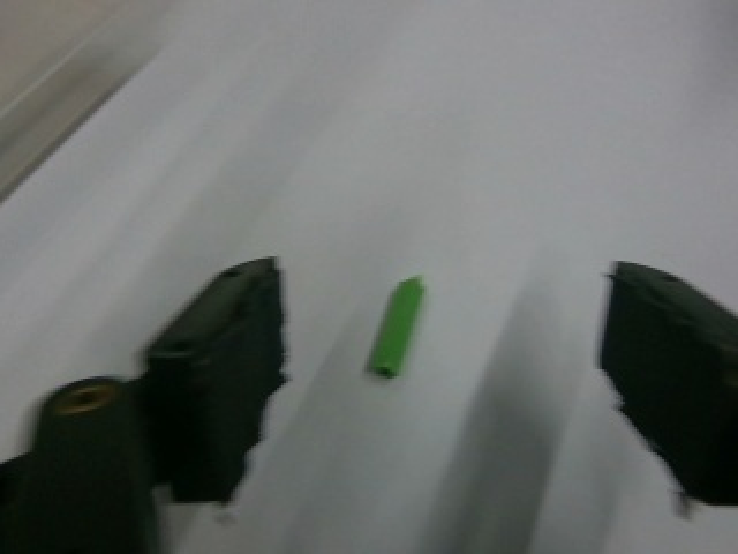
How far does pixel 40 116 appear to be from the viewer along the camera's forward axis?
154 mm

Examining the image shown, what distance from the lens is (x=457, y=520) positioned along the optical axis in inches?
4.11

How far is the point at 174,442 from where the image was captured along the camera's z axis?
0.222 ft

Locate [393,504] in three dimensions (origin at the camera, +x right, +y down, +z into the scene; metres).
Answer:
(0.005, 0.048, 0.106)

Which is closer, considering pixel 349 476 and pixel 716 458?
pixel 716 458

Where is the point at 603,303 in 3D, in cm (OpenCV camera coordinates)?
(6.2, 0.7, 12.8)

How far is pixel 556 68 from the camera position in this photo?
0.169 m

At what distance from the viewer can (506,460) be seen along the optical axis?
0.110 meters

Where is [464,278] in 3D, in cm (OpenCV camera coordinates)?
(2.5, 0.0, 13.1)

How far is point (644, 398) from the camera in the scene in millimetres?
80

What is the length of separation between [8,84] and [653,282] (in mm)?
188

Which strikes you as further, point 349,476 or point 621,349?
point 349,476

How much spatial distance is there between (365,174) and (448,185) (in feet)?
0.080

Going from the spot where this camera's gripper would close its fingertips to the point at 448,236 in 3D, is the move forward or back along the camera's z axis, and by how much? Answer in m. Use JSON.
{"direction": "forward", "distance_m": 0.024}

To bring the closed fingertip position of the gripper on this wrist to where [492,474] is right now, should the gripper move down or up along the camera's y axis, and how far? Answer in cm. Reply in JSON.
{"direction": "down", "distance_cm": 3.6}

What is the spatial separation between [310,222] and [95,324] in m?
0.058

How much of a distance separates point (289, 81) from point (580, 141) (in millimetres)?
95

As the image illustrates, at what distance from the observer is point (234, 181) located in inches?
5.69

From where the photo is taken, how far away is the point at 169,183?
0.144 m

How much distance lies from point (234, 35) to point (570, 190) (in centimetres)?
12.3

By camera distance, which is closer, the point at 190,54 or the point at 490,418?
the point at 490,418

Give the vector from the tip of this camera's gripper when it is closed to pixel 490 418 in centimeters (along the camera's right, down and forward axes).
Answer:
(1.2, 2.5, 0.1)

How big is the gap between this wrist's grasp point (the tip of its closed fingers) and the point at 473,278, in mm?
23

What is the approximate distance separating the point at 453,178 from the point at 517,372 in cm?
6.0

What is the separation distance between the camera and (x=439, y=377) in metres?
0.118

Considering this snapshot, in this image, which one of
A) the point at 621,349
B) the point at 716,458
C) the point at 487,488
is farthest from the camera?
the point at 487,488

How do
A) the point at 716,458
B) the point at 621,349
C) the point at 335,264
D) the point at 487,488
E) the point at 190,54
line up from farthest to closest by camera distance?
the point at 190,54 > the point at 335,264 > the point at 487,488 > the point at 621,349 > the point at 716,458
